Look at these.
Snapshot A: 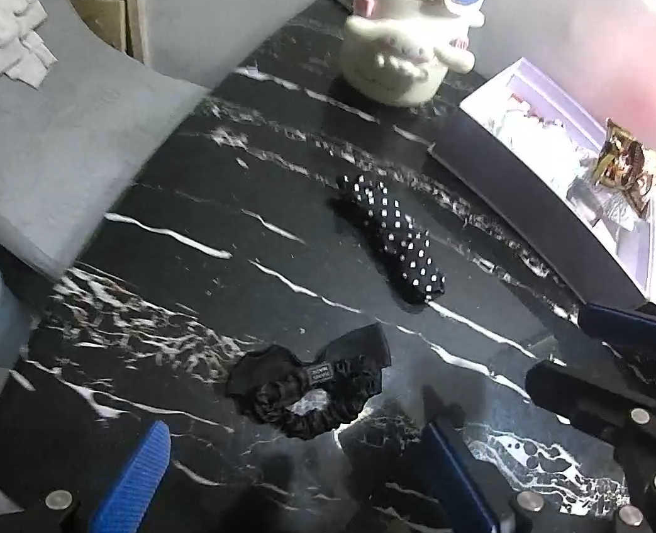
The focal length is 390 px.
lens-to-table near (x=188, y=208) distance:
27.4 centimeters
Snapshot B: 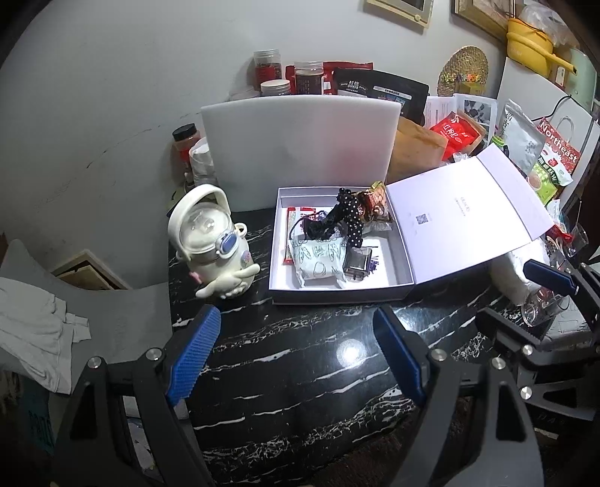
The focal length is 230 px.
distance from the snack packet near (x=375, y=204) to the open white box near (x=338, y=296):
18.6 centimeters
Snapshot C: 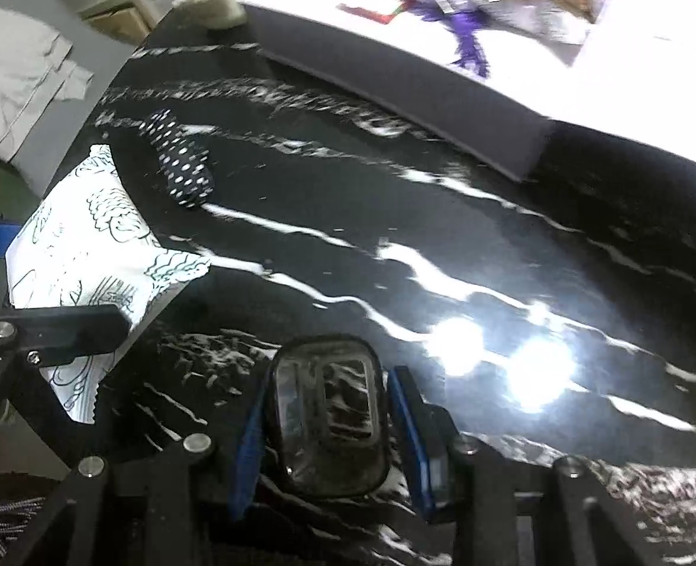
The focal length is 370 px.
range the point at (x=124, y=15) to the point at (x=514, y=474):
115.9 centimeters
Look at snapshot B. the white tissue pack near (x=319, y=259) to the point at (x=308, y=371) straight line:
19.9 centimeters
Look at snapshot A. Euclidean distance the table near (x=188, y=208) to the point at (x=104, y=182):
48.0 centimeters
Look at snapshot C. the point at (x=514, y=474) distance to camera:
6.7 centimeters
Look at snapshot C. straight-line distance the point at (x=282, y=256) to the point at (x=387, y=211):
6.5 centimeters
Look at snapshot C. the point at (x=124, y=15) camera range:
64.8 centimeters
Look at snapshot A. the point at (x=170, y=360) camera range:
22.0 centimeters
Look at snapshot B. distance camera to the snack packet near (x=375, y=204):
42.5 centimeters
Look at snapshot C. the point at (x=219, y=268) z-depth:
21.0 centimeters
